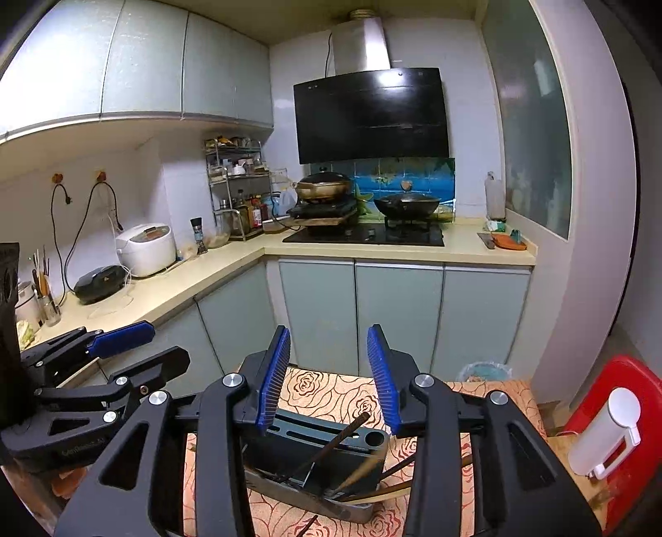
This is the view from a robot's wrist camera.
[request] camera to the point at (238, 118) distance pls
Options: 116.8 centimetres | 58.6 centimetres | 14.8 centimetres | 29.4 centimetres
[reply] 116.8 centimetres
[request] distance camera the point at (432, 254)
Options: 146.5 centimetres | 91.5 centimetres | 234.7 centimetres | 375.8 centimetres
[reply] 91.5 centimetres
[request] What is the distance between the camera and the point at (286, 248)?
Options: 41.0 centimetres | 112.8 centimetres | 68.0 centimetres | 24.7 centimetres
[reply] 112.8 centimetres
[request] Between the point at (159, 363) and the point at (459, 324), which is nearer the lens?
Options: the point at (159, 363) | the point at (459, 324)
[reply] the point at (159, 363)
[request] What's the 3D distance the point at (459, 324) to the point at (223, 94)?
Options: 76.8 centimetres | 338.3 centimetres | 161.1 centimetres
[reply] 161.1 centimetres
[request] What depth does the camera see the point at (485, 100) at?
Options: 99.1 centimetres | 68.1 centimetres
[reply] 99.1 centimetres
[request] Give the 3D distance separating the point at (286, 248) and the point at (238, 118).
Options: 26.8 centimetres | 46.7 centimetres | 81.3 centimetres
[reply] 81.3 centimetres
[request] From where this photo was taken, how far away is the point at (223, 94)?
Options: 349.2 centimetres | 55.3 centimetres | 188.9 centimetres | 102.2 centimetres
[reply] 102.2 centimetres
